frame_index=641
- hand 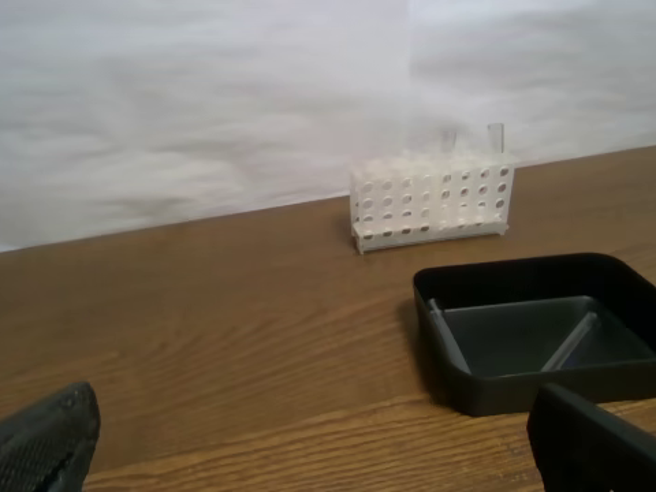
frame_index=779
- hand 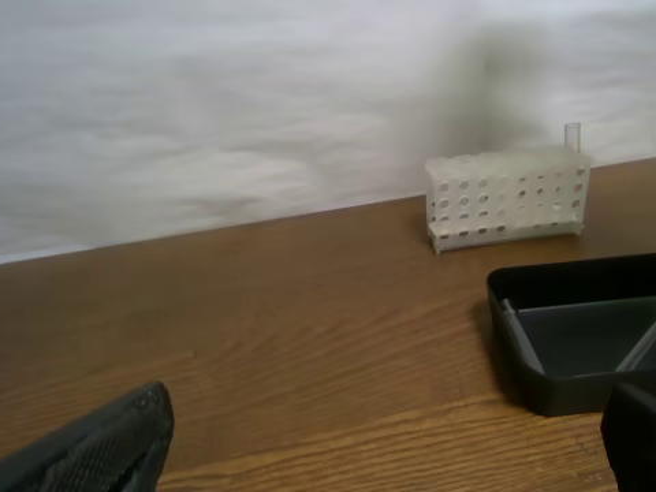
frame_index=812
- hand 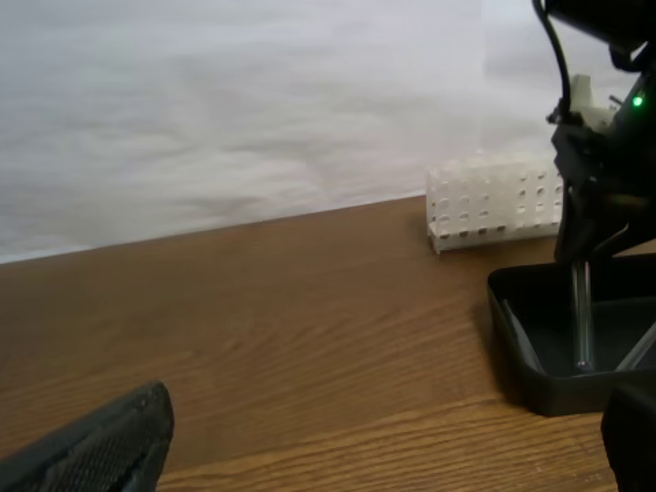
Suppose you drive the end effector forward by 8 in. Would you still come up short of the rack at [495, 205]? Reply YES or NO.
YES
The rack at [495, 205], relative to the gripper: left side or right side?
right
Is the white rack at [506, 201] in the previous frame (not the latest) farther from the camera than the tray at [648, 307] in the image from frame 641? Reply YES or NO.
YES
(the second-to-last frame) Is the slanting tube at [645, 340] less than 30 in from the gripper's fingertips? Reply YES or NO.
YES
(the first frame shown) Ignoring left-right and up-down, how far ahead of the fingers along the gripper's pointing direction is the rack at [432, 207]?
approx. 15.6 in
